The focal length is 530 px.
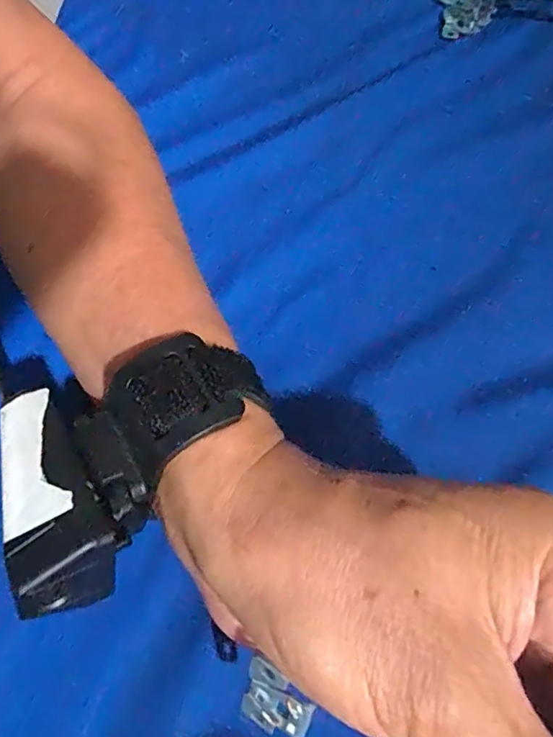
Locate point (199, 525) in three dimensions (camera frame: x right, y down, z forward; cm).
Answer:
(-2.3, 4.3, 15.5)

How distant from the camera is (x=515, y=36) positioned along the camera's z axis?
364 millimetres

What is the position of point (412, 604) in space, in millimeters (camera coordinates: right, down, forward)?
(30, 53, 133)

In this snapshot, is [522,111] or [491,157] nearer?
[522,111]

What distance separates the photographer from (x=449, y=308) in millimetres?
612

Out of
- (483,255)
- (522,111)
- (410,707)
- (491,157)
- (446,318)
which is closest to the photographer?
(410,707)

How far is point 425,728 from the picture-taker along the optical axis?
0.418ft

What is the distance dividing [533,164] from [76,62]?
39.2cm

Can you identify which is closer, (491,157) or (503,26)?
(503,26)

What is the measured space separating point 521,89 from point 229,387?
377 mm

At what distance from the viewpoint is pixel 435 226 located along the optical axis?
54.9 centimetres

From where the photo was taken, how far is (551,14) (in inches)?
13.98

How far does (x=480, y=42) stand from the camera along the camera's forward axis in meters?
0.371

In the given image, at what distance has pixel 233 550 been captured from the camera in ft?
0.481

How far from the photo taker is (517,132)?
17.28 inches

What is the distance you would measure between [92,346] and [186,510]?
0.074 m

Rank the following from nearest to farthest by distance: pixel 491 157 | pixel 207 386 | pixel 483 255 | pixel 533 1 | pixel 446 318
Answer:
pixel 207 386 < pixel 533 1 < pixel 491 157 < pixel 483 255 < pixel 446 318

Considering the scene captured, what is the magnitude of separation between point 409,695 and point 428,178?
47.6 cm

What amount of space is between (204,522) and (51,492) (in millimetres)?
49

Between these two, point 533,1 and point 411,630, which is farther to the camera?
point 533,1

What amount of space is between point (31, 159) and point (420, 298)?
1.578 ft

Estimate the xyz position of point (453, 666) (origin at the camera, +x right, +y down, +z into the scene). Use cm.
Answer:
(3.7, 6.3, 12.7)

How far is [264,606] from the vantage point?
14.1 centimetres
